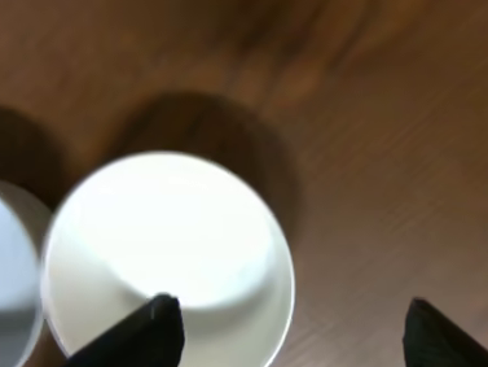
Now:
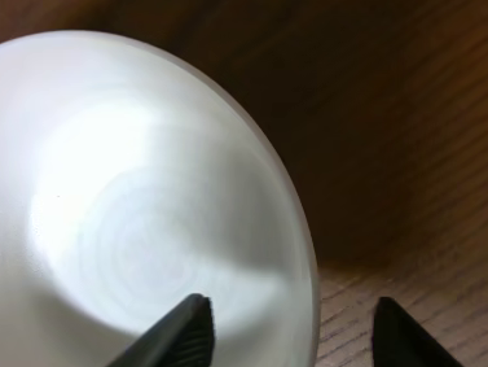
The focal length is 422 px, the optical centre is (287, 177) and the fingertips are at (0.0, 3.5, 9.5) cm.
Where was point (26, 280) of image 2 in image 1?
[112, 283]
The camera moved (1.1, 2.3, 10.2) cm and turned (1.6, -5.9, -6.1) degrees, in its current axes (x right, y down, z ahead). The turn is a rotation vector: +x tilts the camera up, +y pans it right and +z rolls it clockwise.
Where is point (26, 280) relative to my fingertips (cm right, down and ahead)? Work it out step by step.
Same point in image 1: (112, 283)
Lens distortion: small
Without the rotation = (112, 283) rotated by (-1.6, 5.9, 6.1) degrees = (150, 275)
Shift in x = 150 − 26 = 124 px
Pixels from centre = 150 − 287 = -137 px
Depth = (focal length × move right − pixels from centre × move ahead) / shift = (422 × 1.1 − (-137) × 10.2) / 124 = (464.2 − (-1397.4)) / 124 = 1861.6 / 124 = 15.0 cm
Right of the camera = (x − centre x) × depth / focal length = (26 − 287) × 15.0 / 422 = -9.3 cm
Down from the camera = (y − centre y) × depth / focal length = (280 − 177) × 15.0 / 422 = 3.7 cm
Offset = (right, down, depth) − fingertips = (-9.3, 3.7, 15.0) − (0.0, 3.5, 9.5) = (-9.3, 0.2, 5.5) cm
Between the fingers? no
